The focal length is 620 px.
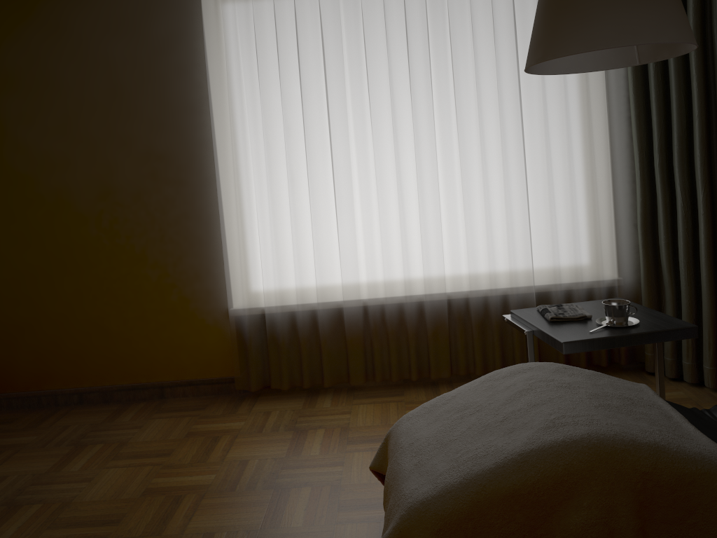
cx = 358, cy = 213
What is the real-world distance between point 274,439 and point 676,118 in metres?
2.36

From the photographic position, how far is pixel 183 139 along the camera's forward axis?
3.34 meters

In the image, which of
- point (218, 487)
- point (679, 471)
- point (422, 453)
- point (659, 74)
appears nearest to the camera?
point (679, 471)

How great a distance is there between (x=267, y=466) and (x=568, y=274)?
1.78m

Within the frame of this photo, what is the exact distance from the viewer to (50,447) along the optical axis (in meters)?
2.91

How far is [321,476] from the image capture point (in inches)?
94.6

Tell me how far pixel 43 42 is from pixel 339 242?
1.93 m

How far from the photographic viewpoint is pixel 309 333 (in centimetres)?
330

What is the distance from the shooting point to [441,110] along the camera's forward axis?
318 centimetres

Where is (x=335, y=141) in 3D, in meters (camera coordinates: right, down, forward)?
(-0.12, -0.37, 3.20)

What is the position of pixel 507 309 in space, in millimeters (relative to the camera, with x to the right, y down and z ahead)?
(788, 506, 3261)

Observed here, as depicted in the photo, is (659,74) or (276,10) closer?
(659,74)

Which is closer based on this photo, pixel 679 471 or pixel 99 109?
pixel 679 471

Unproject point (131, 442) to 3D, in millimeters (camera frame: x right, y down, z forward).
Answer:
(-1061, 1069, 2887)

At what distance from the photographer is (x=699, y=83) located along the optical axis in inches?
110

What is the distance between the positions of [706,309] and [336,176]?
1.87 meters

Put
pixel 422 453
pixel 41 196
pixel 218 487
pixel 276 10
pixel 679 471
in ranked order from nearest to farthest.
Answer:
pixel 679 471 → pixel 422 453 → pixel 218 487 → pixel 276 10 → pixel 41 196

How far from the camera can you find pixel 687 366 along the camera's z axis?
2.95 meters

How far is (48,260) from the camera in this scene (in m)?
3.42

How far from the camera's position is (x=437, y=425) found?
1793 mm

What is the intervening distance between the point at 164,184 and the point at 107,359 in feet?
3.39

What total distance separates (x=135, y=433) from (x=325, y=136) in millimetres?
1742

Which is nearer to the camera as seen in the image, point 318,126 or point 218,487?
point 218,487
